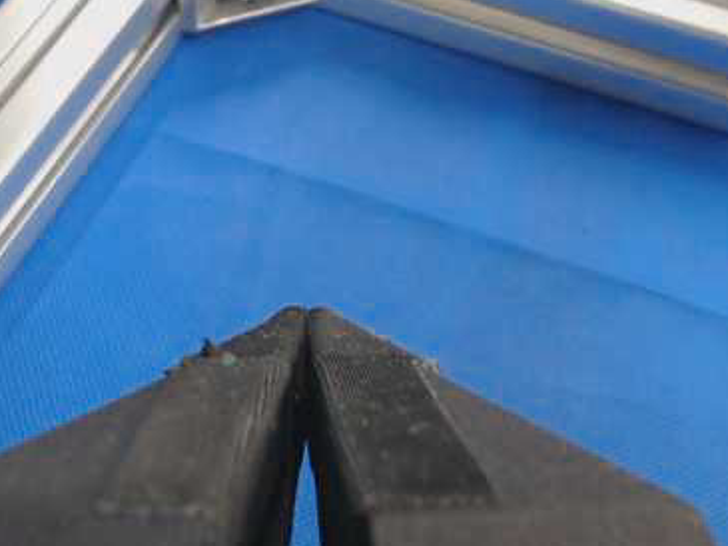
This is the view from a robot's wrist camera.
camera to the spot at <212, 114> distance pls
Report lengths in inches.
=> 12
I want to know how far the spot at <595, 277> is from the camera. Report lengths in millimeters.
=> 272
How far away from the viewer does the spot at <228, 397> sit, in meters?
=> 0.11
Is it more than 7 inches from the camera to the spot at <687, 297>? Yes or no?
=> Yes.
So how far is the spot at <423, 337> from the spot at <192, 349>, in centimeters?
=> 5
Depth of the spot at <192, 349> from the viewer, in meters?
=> 0.25
